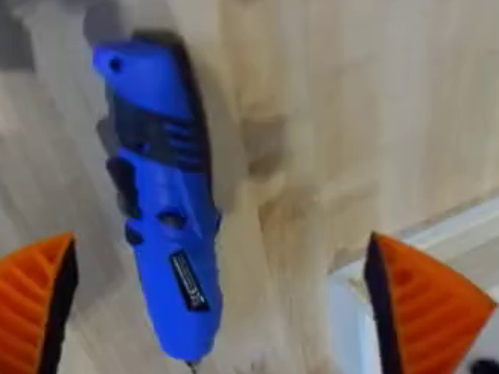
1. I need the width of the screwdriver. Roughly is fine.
5 centimeters
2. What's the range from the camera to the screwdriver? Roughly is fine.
28 centimeters
